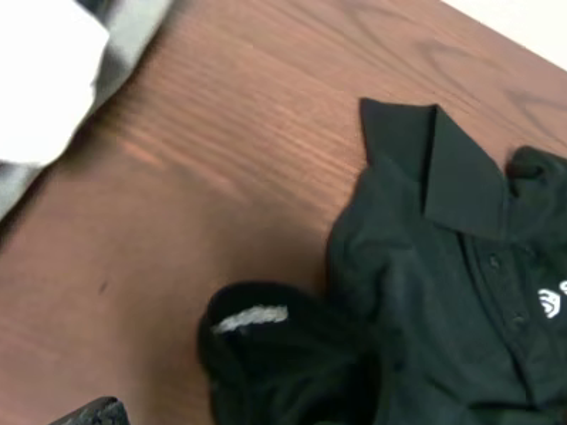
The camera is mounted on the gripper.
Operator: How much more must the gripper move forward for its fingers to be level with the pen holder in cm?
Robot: can't see any pen holder
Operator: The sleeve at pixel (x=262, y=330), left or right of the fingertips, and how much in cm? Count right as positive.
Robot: -4.9
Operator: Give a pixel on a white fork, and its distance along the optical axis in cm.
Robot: not in the image
